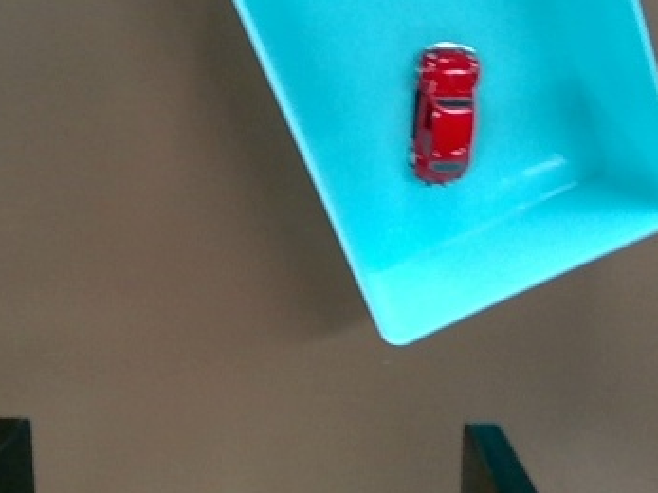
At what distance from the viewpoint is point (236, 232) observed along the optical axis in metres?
0.572

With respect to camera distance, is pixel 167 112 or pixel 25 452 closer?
pixel 25 452

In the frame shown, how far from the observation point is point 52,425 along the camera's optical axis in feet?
2.005

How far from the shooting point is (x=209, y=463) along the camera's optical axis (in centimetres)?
64.0

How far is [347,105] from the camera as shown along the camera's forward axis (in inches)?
21.31

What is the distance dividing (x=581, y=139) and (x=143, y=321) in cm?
37.0

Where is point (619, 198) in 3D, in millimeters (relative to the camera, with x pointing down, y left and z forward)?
(-36, -210, 538)

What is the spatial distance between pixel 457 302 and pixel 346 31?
0.208m

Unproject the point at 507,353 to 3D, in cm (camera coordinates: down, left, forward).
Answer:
(8.8, -14.8, 63.1)

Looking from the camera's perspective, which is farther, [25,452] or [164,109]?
[164,109]

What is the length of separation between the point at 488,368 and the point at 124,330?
30.2 cm

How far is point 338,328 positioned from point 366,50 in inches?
8.88

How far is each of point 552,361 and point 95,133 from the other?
16.40 inches

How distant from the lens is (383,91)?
54.0 cm

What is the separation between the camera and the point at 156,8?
1.679 feet

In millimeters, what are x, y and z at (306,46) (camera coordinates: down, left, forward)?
(-146, 17, 524)

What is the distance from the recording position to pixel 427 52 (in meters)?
0.522

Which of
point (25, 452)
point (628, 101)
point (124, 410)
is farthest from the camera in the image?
point (124, 410)

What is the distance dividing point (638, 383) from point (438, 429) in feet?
0.579

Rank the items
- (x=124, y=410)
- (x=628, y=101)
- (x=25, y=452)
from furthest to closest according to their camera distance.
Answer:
(x=124, y=410) → (x=628, y=101) → (x=25, y=452)

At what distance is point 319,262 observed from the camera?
58.7 cm

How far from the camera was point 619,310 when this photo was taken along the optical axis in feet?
2.058
